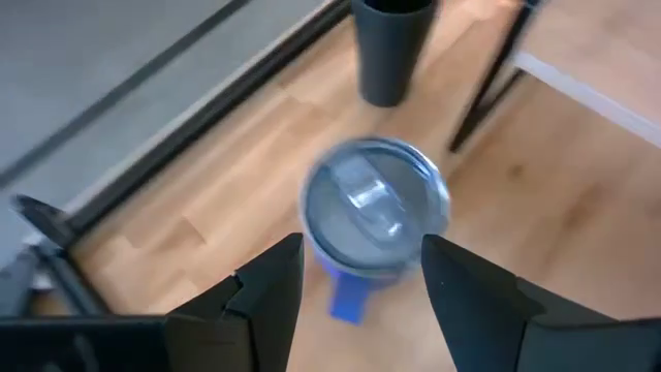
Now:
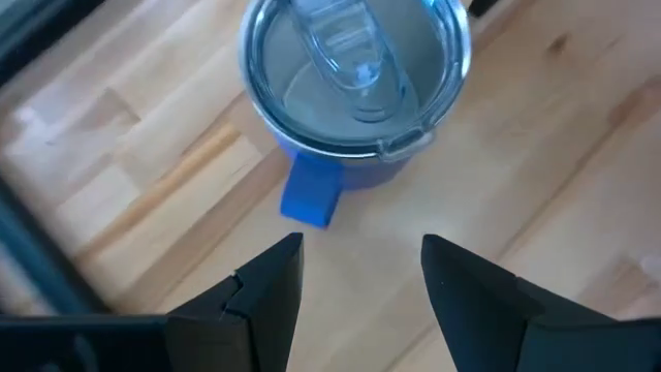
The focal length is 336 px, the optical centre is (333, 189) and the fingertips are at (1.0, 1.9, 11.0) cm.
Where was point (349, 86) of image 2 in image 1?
[373, 225]
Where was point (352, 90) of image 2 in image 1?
[375, 228]
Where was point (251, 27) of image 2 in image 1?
[304, 188]
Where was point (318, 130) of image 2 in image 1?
[356, 256]
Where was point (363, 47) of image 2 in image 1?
[380, 199]
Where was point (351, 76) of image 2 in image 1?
[373, 220]
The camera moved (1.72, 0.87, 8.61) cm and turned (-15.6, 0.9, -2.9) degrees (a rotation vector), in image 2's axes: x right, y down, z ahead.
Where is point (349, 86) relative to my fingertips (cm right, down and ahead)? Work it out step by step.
Same point in image 1: (373, 225)
Lens distortion: small
Corrected for the turn = (373, 225) rotated by (15.6, -0.9, 2.9) degrees = (368, 135)
Shift in y = 135 - 86 = 49 px
Pixels from centre = 135 - 189 = -54 px
Depth = (focal length * move down - pixels from centre * move ahead) / shift = (336 * 0.87 - (-54) * 8.61) / 49 = (292.32 - (-464.94)) / 49 = 757.26 / 49 = 15.5 cm
Right of the camera = (x - centre x) * depth / focal length = (349 - 333) * 15.5 / 336 = 0.7 cm
Down from the camera = (y - centre y) * depth / focal length = (86 - 189) * 15.5 / 336 = -4.8 cm
Offset = (right, down, depth) - fingertips = (0.7, -4.8, 15.5) - (1.0, 1.9, 11.0) = (-0.3, -6.7, 4.5) cm
Is that point where the fingertips would close? no
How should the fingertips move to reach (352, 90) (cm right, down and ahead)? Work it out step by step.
Same point in image 1: (375, 228)
Lens distortion: small
Corrected for the turn = (375, 228) rotated by (15.6, -0.9, 2.9) degrees = (370, 138)
Shift in y = 138 - 90 = 48 px
Pixels from centre = 138 - 189 = -51 px
Depth = (focal length * move down - pixels from centre * move ahead) / shift = (336 * 0.87 - (-51) * 8.61) / 48 = (292.32 - (-439.11)) / 48 = 731.43 / 48 = 15.2 cm
Right of the camera = (x - centre x) * depth / focal length = (352 - 333) * 15.2 / 336 = 0.9 cm
Down from the camera = (y - centre y) * depth / focal length = (90 - 189) * 15.2 / 336 = -4.5 cm
Offset = (right, down, depth) - fingertips = (0.9, -4.5, 15.2) - (1.0, 1.9, 11.0) = (-0.1, -6.4, 4.2) cm
Is that point where the fingertips would close? no
